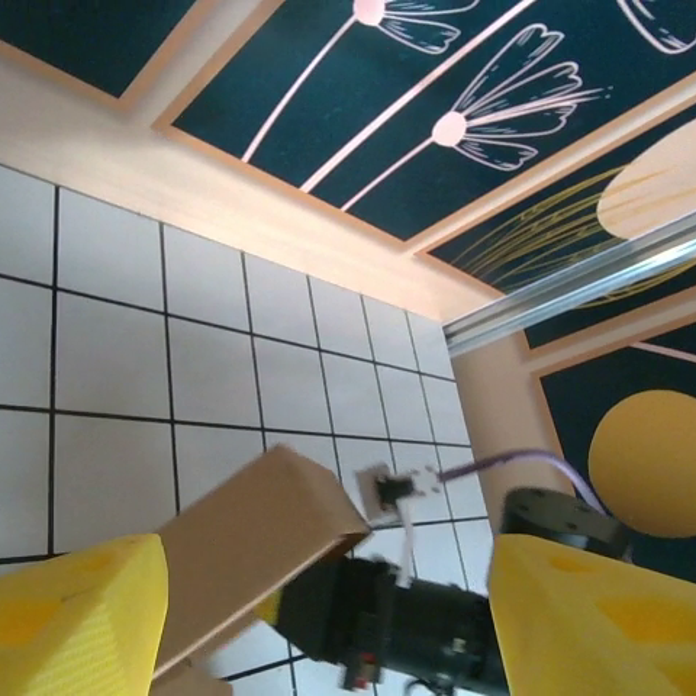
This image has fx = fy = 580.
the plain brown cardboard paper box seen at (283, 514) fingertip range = 16.7 cm.
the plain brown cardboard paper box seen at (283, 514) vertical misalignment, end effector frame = 10.6 cm down.
